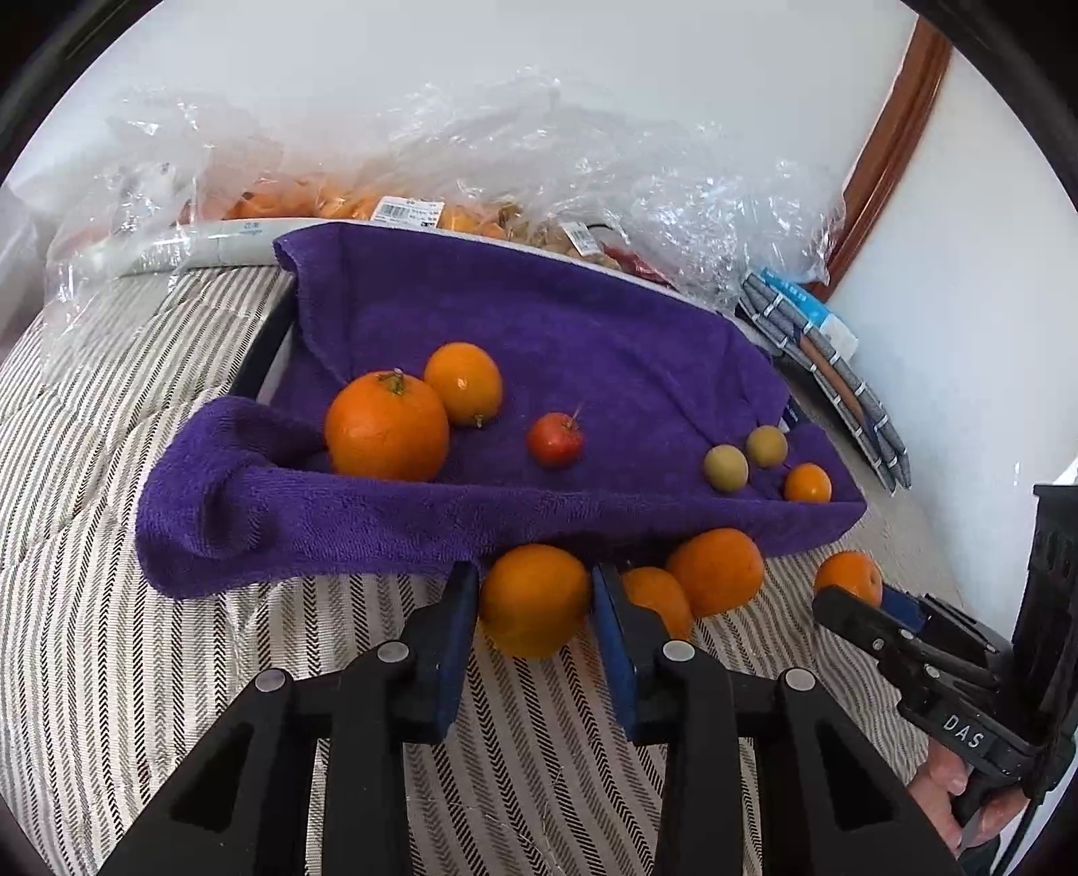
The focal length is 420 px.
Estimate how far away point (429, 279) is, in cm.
23.5
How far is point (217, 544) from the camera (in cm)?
9.1
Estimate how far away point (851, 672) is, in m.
0.155
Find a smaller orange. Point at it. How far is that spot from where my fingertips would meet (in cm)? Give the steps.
Where the fingertips would meet: at (531, 574), depth ≈ 13.1 cm
Smaller orange: at (463, 383), depth ≈ 15.8 cm
Ahead = object depth - fingertip depth = 15.8 - 13.1 = 2.7 cm
Right of the fingertips ≈ -2.7 cm
Down from the fingertips ≈ -6.7 cm
Total distance = √(ahead² + right² + down²) = √(2.7² + (-2.7)² + (-6.7)²) = 7.7 cm
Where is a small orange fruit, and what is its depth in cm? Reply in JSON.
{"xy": [807, 483], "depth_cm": 20.1}
